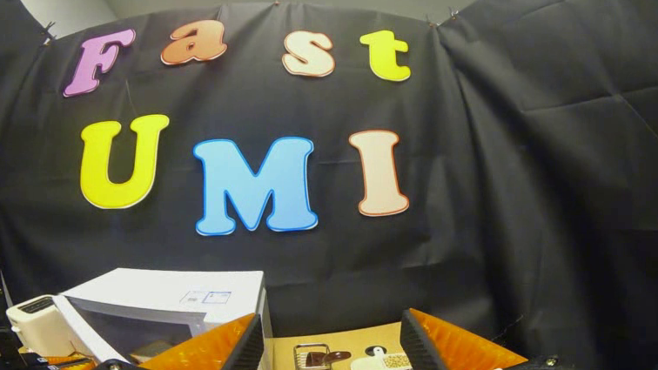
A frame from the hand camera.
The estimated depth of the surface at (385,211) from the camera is 0.827 meters.
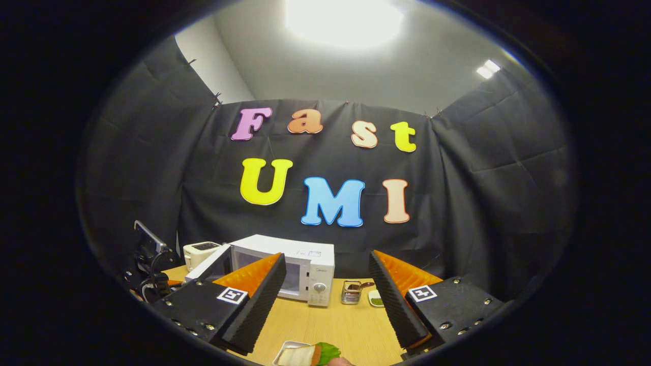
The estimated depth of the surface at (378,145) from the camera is 1.003 meters.
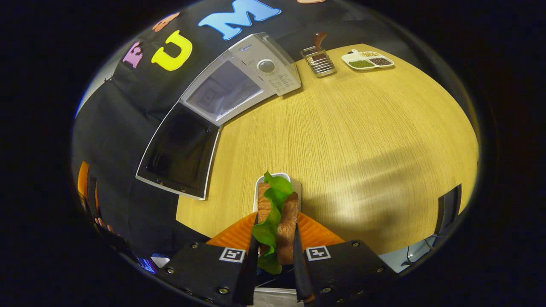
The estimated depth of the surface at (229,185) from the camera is 0.365 meters.
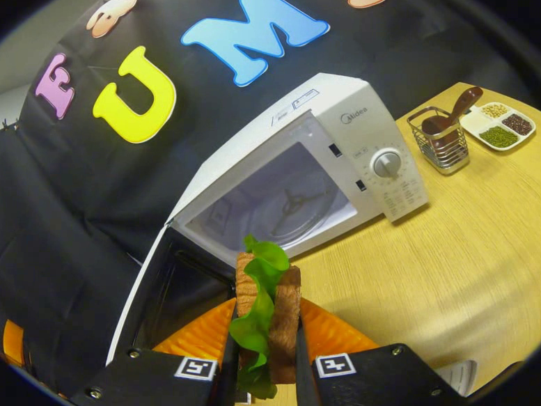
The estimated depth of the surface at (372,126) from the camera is 0.228 meters.
